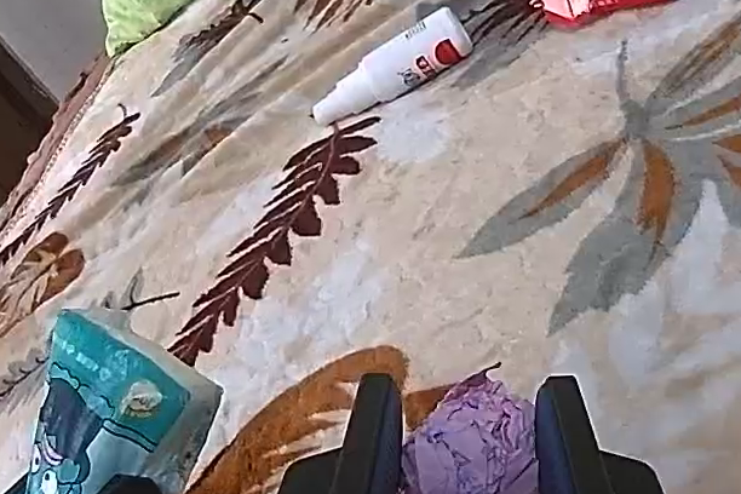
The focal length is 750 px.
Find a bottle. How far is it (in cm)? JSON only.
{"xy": [436, 42], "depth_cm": 39.7}
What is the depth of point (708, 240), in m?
0.241
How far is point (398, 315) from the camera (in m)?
0.292
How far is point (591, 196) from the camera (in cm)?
28.6
